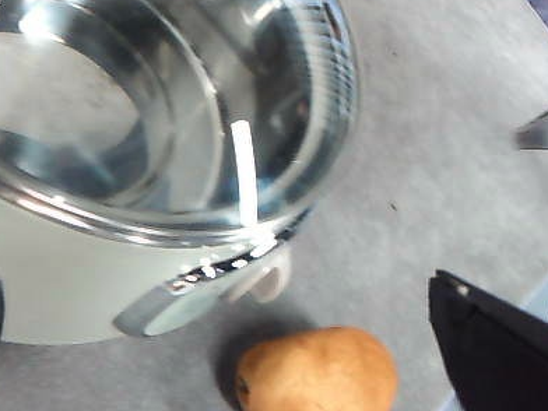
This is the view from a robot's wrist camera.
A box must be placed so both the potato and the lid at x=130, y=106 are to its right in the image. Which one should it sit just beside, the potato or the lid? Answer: the lid
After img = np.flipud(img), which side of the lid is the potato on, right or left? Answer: right
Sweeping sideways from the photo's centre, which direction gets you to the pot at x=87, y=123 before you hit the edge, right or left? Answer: left
